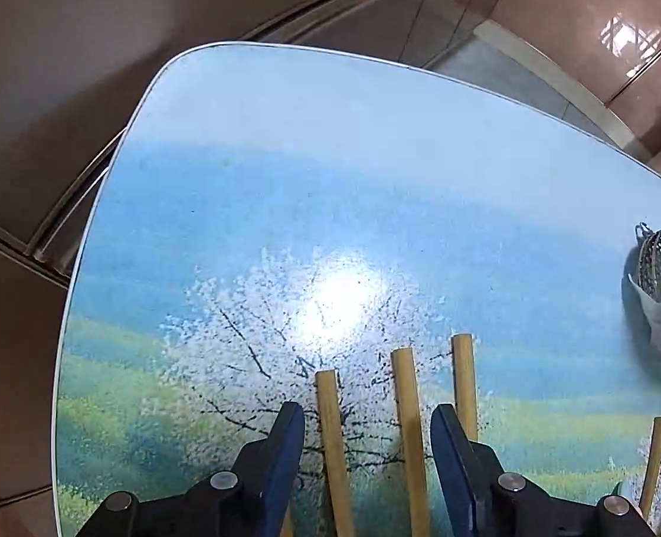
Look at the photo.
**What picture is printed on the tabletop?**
A blossoming tree in a landscape

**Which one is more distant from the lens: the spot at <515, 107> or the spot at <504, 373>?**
The spot at <515, 107>

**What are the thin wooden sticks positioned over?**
The wooden sticks are over the printed tabletop.

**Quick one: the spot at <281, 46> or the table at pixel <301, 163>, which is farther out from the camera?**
The spot at <281, 46>

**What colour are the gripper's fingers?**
Black

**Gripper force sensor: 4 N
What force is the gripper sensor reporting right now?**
4 N

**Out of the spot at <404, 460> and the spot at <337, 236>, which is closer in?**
The spot at <404, 460>

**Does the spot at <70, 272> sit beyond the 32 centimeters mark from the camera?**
No

